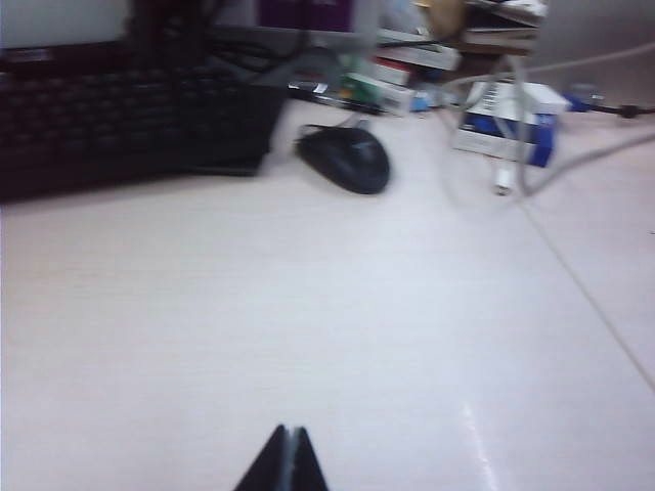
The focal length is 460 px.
> How much more must the gripper move forward for its fingers to be level with the black keyboard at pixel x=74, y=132 in mm?
305 mm
> If the gripper were to line up with the black keyboard, would it shift left or right?
left
> Along the approach direction, how far must the gripper still advance to reach the black mouse in mm?
329 mm
> If you want to line up with the black mouse, is it a left or a right move?
right
